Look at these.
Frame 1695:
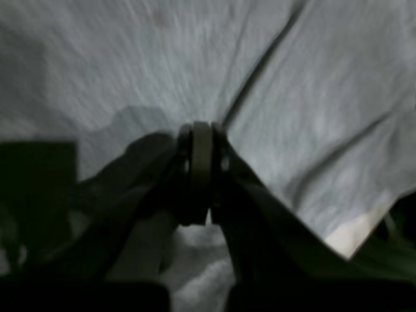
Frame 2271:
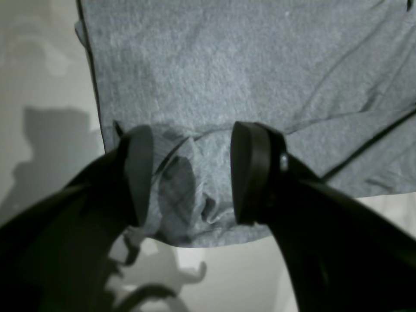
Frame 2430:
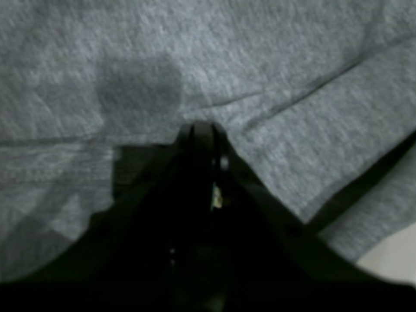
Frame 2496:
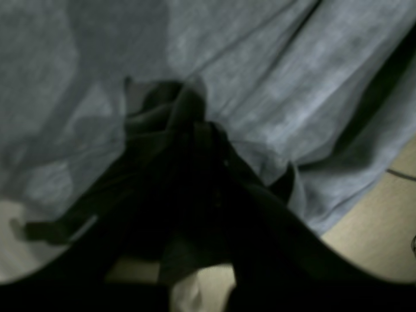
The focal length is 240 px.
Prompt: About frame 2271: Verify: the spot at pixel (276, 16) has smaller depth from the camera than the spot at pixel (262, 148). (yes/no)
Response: no

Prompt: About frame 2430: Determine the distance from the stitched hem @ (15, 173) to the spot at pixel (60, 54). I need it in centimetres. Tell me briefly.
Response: Estimated: 6.2 cm.

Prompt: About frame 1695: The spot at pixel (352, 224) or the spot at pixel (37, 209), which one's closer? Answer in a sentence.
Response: It's the spot at pixel (37, 209).

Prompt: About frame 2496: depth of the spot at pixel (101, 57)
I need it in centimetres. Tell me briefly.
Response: About 10.4 cm from the camera.

